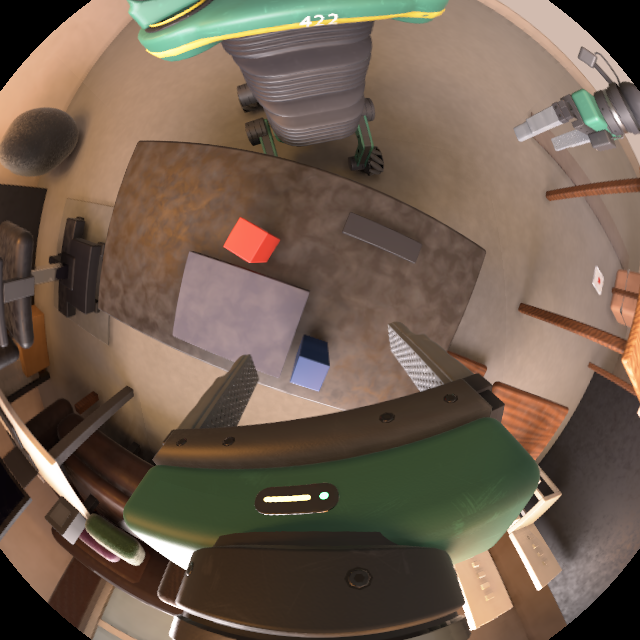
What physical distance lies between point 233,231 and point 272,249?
12.3 cm

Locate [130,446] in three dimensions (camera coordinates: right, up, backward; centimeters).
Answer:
(-135.9, -90.7, -114.0)

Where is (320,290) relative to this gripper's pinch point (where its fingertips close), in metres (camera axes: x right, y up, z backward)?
(0.000, 0.092, -0.341)

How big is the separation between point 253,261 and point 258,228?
0.196ft

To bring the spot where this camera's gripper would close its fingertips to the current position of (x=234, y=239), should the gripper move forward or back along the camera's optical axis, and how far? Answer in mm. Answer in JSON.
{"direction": "forward", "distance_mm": 188}

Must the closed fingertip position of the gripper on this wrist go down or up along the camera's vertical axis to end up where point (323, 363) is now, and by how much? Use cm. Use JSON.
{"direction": "down", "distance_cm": 5.3}

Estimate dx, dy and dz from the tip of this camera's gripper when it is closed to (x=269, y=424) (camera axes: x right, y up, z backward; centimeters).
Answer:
(-1.7, -0.8, 11.2)

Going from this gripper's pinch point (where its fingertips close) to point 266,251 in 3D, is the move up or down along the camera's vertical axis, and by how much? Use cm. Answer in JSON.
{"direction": "up", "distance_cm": 16.0}

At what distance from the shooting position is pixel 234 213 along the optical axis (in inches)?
18.86

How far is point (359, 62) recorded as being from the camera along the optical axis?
269 mm

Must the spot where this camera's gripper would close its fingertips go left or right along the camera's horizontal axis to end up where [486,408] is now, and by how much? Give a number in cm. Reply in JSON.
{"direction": "right", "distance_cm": 4.6}

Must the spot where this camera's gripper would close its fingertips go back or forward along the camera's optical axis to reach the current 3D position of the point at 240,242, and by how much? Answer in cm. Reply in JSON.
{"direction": "forward", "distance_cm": 19.0}

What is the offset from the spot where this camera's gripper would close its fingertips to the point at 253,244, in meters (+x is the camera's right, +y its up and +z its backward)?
(-0.113, 0.153, -0.191)

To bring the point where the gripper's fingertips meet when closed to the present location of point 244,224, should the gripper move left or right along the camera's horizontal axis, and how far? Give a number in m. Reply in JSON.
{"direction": "left", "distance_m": 0.129}

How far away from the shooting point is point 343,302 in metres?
0.532

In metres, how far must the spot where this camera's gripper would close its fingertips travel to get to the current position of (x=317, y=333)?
0.366

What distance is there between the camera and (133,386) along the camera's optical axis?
1074 mm

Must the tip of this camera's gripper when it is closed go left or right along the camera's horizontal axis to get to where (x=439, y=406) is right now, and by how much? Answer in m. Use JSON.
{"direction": "right", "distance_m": 0.034}

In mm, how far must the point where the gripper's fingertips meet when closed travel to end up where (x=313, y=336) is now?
368

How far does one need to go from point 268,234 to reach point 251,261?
5.4cm
